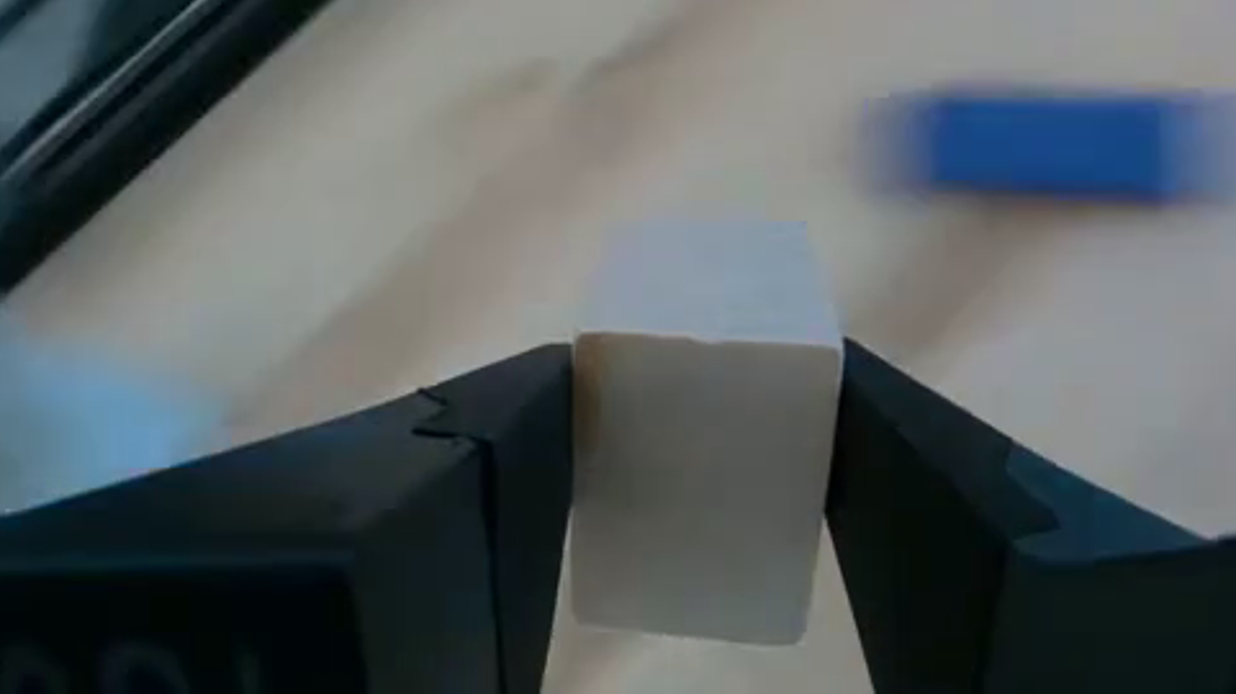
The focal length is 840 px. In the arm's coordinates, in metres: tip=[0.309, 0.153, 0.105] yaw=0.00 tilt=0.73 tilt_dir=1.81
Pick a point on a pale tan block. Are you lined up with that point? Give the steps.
Pale tan block: pixel (707, 422)
Where the gripper would land, going straight down: (686, 385)
Offset right in the image ≈ 0.004 m
Offset up in the image ≈ -0.007 m
Image right, in the arm's axes = (cos(yaw), sin(yaw)) = (cos(0.00), sin(0.00)) = (1.000, 0.000)
Image up, in the arm's axes = (-sin(yaw), cos(yaw)) = (0.000, 1.000)
Move = offset right × image right + offset up × image up = 0.004 × (1.000, 0.000) + (-0.007) × (0.000, 1.000) = (0.004, -0.007) m
Target = tip + move = (0.309, 0.153) + (0.004, -0.007) = (0.313, 0.146) m
Distance to move = √(0.004² + (-0.007)²) = 0.008 m
Lined up (within 0.02 m)? 0.008 < 0.02, so yes
